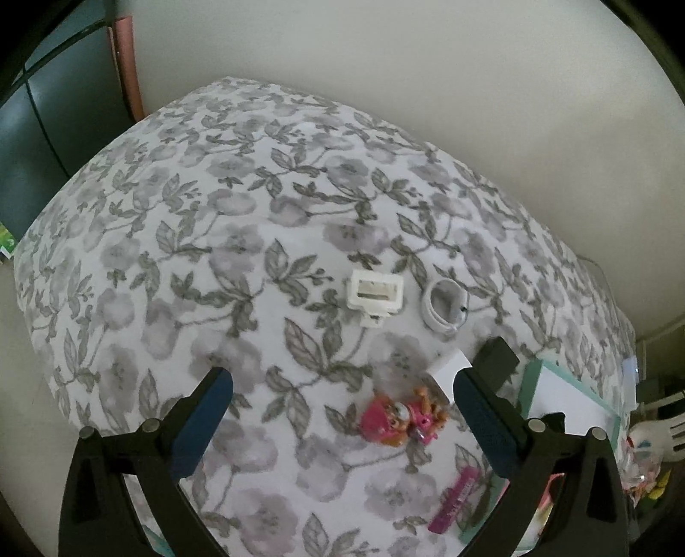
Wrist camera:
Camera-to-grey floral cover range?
about 10.7 in

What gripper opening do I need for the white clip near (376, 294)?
about 2.1 in

